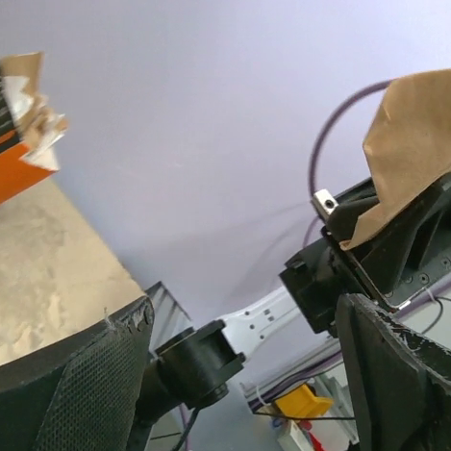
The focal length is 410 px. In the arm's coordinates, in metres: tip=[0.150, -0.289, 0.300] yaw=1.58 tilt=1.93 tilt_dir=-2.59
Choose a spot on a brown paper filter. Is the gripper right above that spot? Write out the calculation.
Brown paper filter: at (434, 130)
Where the gripper would land: (252, 304)
Gap right in the image ≈ -0.010 m, ignoring height (the point only appears right of the landing spot because of the viewpoint)
Gap up in the image ≈ 0.021 m
Image right, in the arm's axes = (cos(yaw), sin(yaw)) = (cos(1.58), sin(1.58)) = (-0.009, 1.000)
Image up, in the arm's axes = (-sin(yaw), cos(yaw)) = (-1.000, -0.009)
Move = gap right * image right + gap up * image up = -0.010 * (-0.009, 1.000) + 0.021 * (-1.000, -0.009) = (-0.021, -0.010) m
Target = tip + move = (0.150, -0.289) + (-0.021, -0.010) = (0.129, -0.299) m
Length of the move = sqrt((-0.021)^2 + (-0.010)^2) = 0.023 m
Lined up (within 0.02 m)? 0.023 >= 0.02, so no
